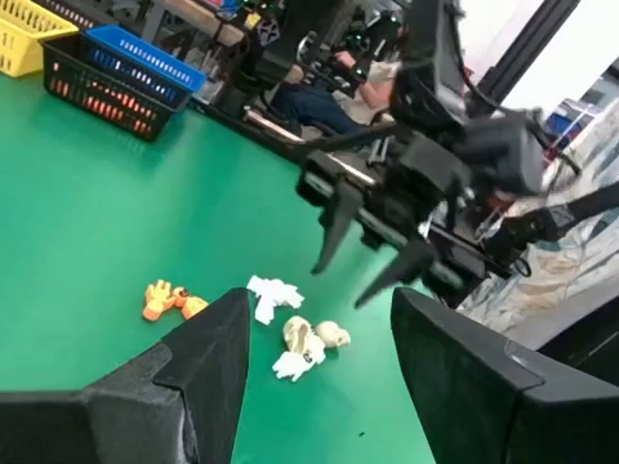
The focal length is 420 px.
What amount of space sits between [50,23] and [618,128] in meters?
2.419

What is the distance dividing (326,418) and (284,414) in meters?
0.039

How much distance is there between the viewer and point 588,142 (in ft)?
7.349

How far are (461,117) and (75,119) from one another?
0.411 m

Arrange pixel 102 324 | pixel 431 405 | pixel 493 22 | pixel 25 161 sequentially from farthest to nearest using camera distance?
pixel 493 22
pixel 25 161
pixel 102 324
pixel 431 405

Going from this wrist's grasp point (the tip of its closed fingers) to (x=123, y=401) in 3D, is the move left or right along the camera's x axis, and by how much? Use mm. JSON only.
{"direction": "left", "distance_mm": 22}

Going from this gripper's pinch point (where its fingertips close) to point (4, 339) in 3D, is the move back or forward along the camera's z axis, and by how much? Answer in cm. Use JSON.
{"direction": "forward", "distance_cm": 10.6}

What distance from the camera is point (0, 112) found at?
1.262ft

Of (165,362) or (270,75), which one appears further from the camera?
(270,75)

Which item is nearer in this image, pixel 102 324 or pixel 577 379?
pixel 577 379

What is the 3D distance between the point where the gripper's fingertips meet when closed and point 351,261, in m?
0.448

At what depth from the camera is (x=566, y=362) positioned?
5.972ft

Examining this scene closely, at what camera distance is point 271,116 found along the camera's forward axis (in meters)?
0.776

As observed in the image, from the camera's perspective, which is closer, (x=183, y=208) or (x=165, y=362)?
(x=165, y=362)

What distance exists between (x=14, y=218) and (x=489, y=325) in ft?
7.160

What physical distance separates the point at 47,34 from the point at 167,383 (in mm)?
525

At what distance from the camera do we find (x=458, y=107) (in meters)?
0.413

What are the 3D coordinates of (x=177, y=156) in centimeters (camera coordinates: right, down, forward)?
(-16.9, -9.6, 52.2)

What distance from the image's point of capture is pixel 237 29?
175.7cm

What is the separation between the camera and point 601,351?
1745 millimetres

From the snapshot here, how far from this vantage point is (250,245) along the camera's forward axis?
44.5 centimetres

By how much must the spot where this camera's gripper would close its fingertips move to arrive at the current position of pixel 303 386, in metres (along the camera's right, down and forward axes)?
(-0.008, 0.099, 0.213)

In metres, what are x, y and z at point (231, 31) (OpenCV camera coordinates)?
(-0.332, -0.847, 1.748)

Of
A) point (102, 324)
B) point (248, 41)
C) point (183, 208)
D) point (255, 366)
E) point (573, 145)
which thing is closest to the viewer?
point (102, 324)

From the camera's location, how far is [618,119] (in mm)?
2127

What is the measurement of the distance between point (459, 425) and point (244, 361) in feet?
0.153

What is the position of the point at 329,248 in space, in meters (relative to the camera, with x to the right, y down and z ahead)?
(0.017, 0.015, 0.382)
